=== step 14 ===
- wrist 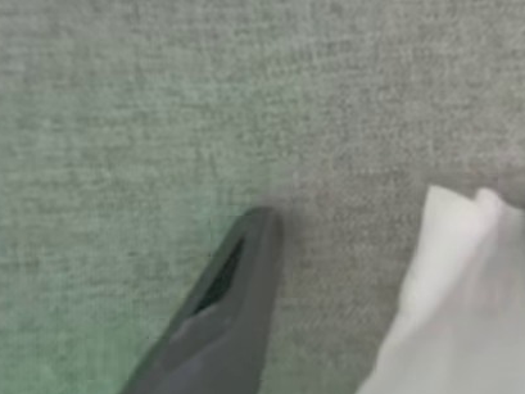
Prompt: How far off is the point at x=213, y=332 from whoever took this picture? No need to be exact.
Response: 8 cm

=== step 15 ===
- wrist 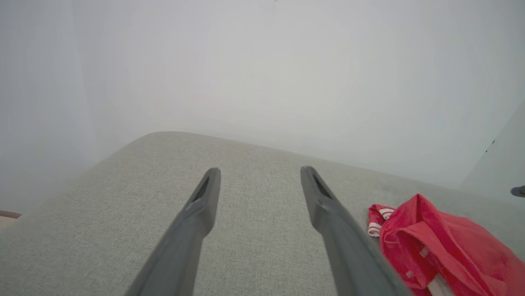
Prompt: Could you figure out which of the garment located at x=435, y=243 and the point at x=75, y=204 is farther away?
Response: the point at x=75, y=204

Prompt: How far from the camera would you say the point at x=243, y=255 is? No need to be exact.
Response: 23 cm

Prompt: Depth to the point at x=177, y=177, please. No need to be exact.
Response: 34 cm

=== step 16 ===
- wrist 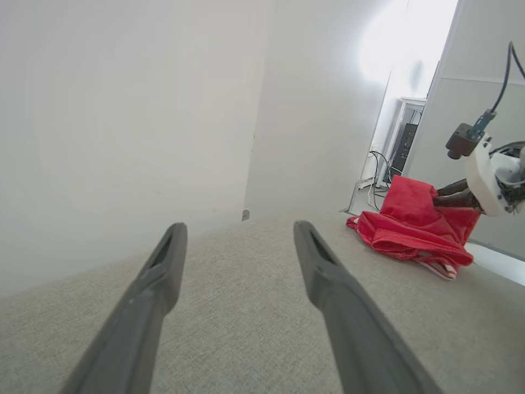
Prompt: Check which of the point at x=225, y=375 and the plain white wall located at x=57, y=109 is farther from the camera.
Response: the plain white wall located at x=57, y=109

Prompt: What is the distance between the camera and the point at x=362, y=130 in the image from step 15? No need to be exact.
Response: 65 cm

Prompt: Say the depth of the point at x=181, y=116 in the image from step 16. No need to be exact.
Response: 48 cm

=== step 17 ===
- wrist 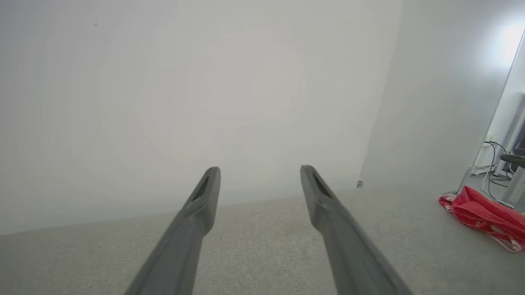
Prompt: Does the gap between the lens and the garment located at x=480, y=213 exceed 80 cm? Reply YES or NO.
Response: NO

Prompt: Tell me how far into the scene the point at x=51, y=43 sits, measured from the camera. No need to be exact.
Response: 35 cm

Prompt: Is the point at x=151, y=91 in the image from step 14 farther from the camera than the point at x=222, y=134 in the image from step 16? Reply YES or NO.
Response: NO

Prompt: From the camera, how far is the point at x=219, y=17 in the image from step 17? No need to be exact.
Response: 44 cm

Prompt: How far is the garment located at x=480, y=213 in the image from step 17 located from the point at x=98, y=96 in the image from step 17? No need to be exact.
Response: 80 cm

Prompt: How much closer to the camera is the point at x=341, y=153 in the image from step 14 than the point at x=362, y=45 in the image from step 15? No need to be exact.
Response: 42 cm

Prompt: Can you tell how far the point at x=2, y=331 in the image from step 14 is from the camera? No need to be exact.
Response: 13 cm

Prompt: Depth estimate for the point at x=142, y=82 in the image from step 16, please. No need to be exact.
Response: 40 cm

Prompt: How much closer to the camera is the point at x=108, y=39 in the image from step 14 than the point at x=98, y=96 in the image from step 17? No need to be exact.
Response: 27 cm

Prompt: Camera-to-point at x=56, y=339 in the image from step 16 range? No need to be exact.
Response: 19 cm

